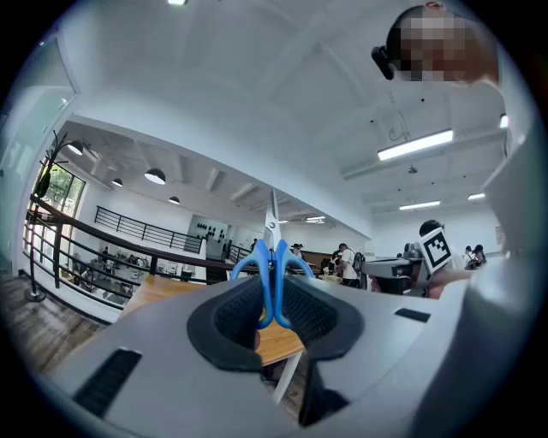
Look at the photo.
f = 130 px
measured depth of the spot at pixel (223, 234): 7319 mm.
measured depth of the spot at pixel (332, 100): 1671 mm.
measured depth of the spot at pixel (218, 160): 1479 mm.
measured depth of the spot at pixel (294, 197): 2163 mm.
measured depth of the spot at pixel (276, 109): 2095 mm.
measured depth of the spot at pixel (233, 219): 7013 mm.
